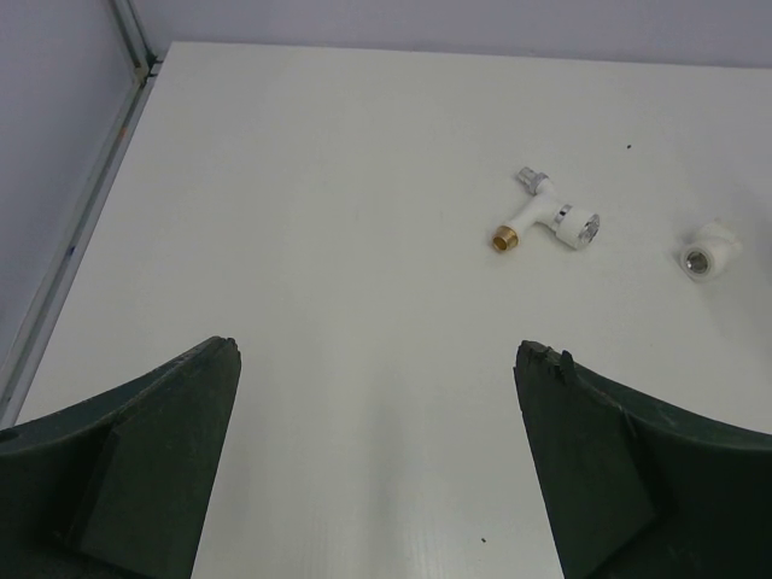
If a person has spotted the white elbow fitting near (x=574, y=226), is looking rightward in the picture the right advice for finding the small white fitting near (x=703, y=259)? yes
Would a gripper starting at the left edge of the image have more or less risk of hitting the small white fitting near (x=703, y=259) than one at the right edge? less
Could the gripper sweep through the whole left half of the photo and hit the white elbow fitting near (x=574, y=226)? no
